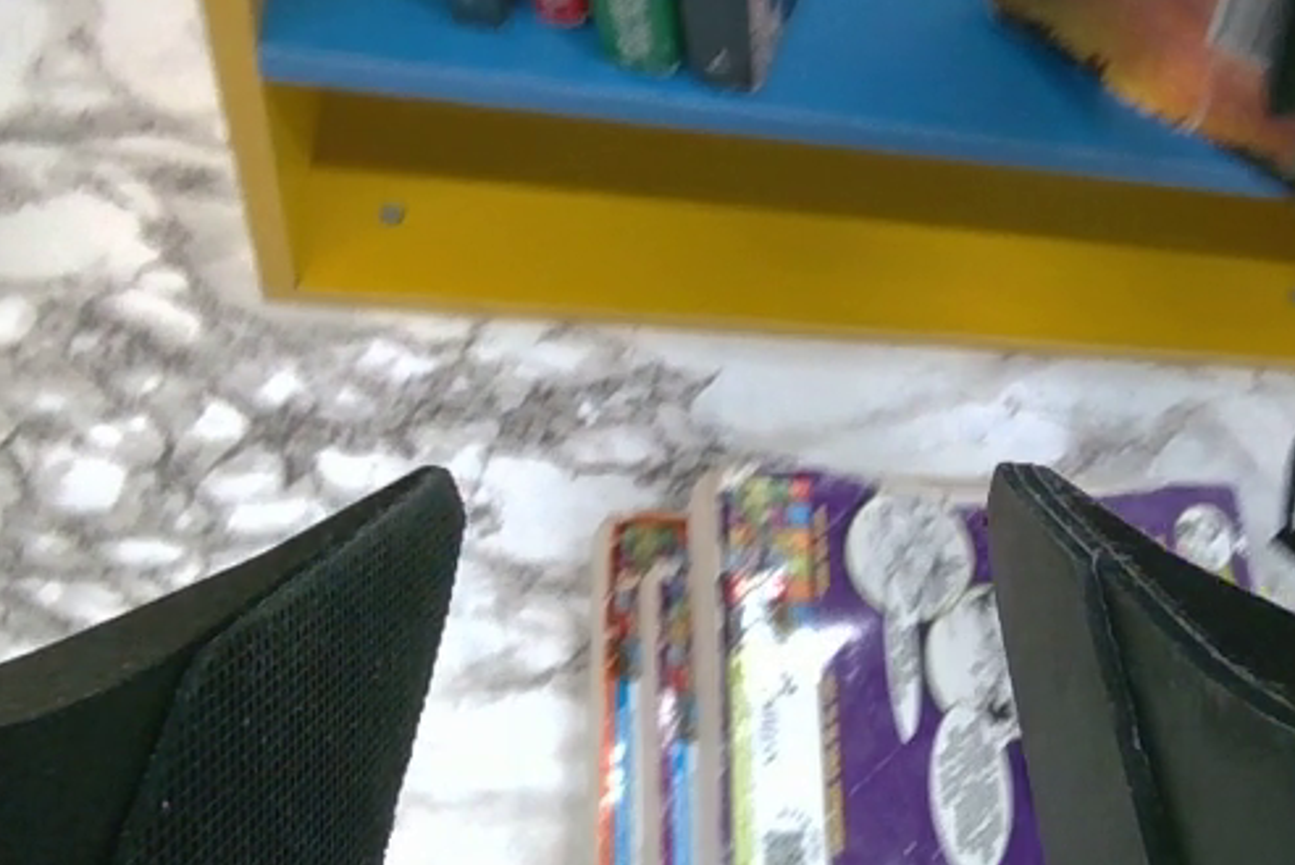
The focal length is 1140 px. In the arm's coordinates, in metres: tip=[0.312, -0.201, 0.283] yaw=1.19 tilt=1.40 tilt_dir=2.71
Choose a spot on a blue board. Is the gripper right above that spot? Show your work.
Blue board: pixel (910, 77)
Going straight down, the gripper lands at: (528, 795)
Error right in the image ~ 0.088 m
Error up in the image ~ 0.204 m
Image right, in the arm's axes = (cos(yaw), sin(yaw)) = (cos(1.19), sin(1.19)) = (0.372, 0.928)
Image up, in the arm's axes = (-sin(yaw), cos(yaw)) = (-0.928, 0.372)
Move = error right * image right + error up * image up = 0.088 * (0.372, 0.928) + 0.204 * (-0.928, 0.372) = (-0.157, 0.158) m
Goal = tip + move = (0.312, -0.201) + (-0.157, 0.158) = (0.155, -0.043) m
Distance to move = sqrt((-0.157)**2 + 0.158**2) = 0.223 m
Lined up (within 0.02 m)? 0.223 >= 0.02, so no
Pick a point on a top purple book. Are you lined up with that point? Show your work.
Top purple book: pixel (870, 795)
Going straight down, the gripper lands at: (528, 795)
Error right in the image ~ 0.093 m
Error up in the image ~ -0.007 m
Image right, in the arm's axes = (cos(yaw), sin(yaw)) = (cos(1.19), sin(1.19)) = (0.372, 0.928)
Image up, in the arm's axes = (-sin(yaw), cos(yaw)) = (-0.928, 0.372)
Move = error right * image right + error up * image up = 0.093 * (0.372, 0.928) + (-0.007) * (-0.928, 0.372) = (0.041, 0.084) m
Goal = tip + move = (0.312, -0.201) + (0.041, 0.084) = (0.353, -0.117) m
Distance to move = sqrt(0.041**2 + 0.084**2) = 0.093 m
Lined up (within 0.02 m)? 0.093 >= 0.02, so no
